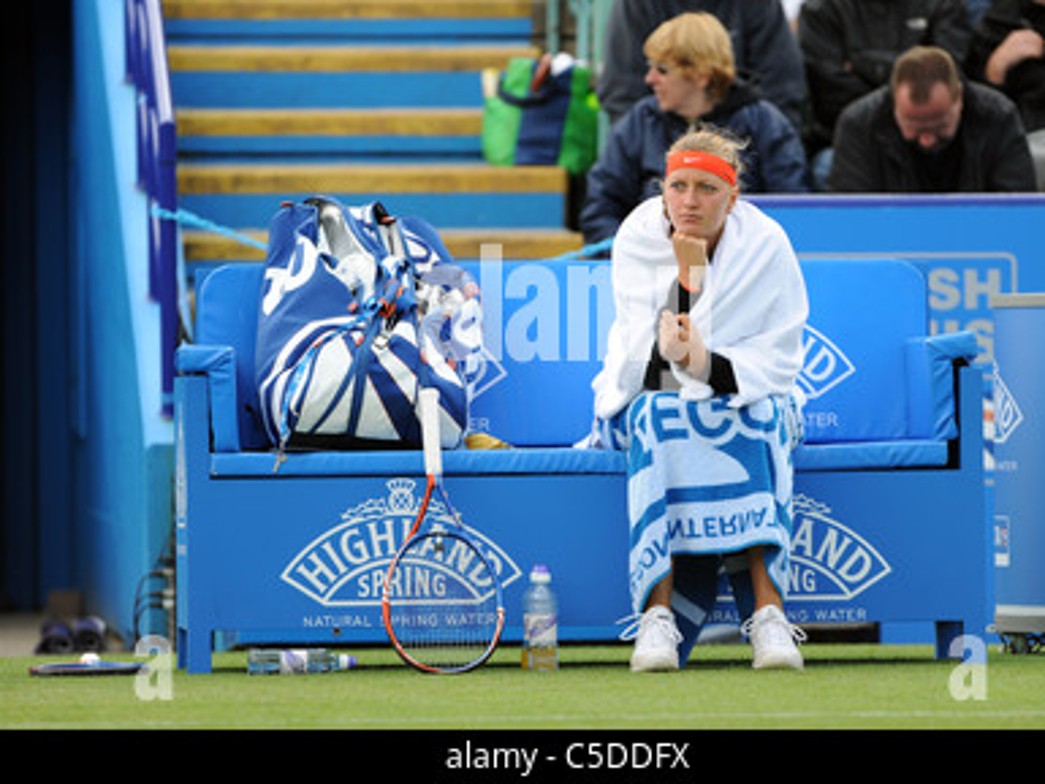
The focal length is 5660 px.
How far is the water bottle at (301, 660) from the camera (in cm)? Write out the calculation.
Edges: (246, 662), (356, 661)
True span ≈ 28.7 cm
Span in the image = √((356 − 246)² + (662 − 661)²) = 110 px
Depth = focal length × true span / span in the image = 5660 × 28.7 / 110 = 1476.7 cm
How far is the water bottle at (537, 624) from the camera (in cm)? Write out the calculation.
Edges: (540, 564), (539, 671)
True span ≈ 27.6 cm
Span in the image = √((540 − 539)² + (671 − 564)²) = 107 px
Depth = focal length × true span / span in the image = 5660 × 27.6 / 107 = 1460.0 cm
